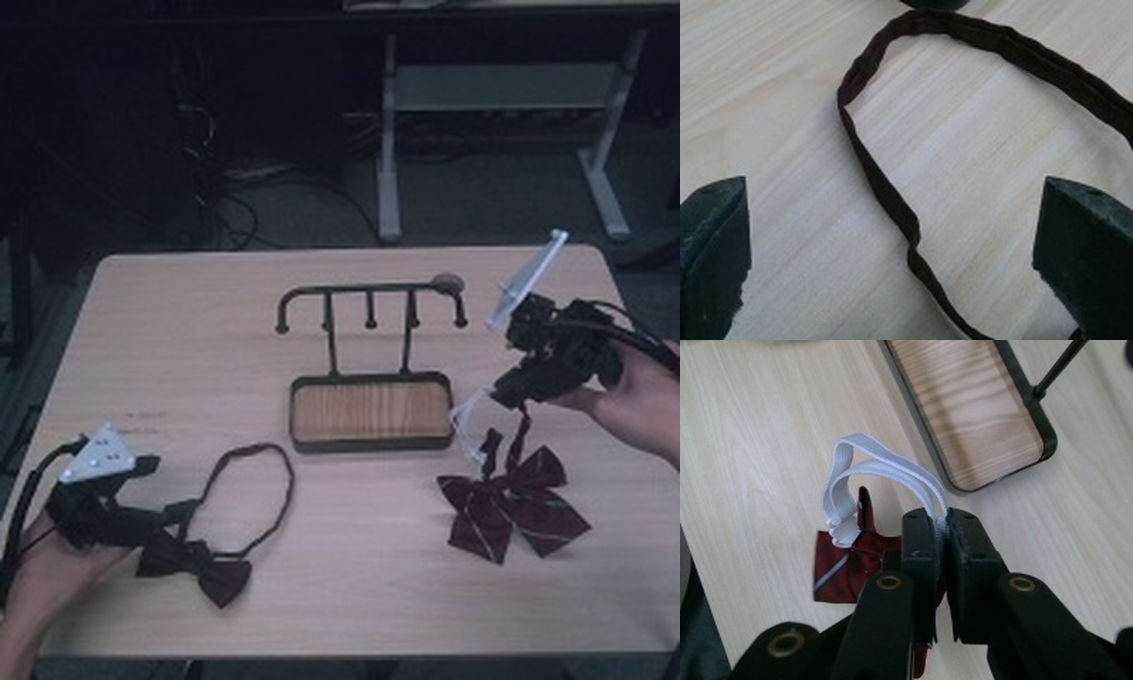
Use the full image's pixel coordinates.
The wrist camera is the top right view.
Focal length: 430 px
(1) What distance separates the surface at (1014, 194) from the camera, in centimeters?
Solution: 17.1 cm
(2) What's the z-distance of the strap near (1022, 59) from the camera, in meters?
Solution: 0.206 m
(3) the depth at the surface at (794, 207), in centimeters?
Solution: 15.8 cm
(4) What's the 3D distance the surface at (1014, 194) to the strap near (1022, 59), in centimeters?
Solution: 7.1 cm
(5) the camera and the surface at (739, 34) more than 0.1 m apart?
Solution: yep
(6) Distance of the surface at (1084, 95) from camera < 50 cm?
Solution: yep
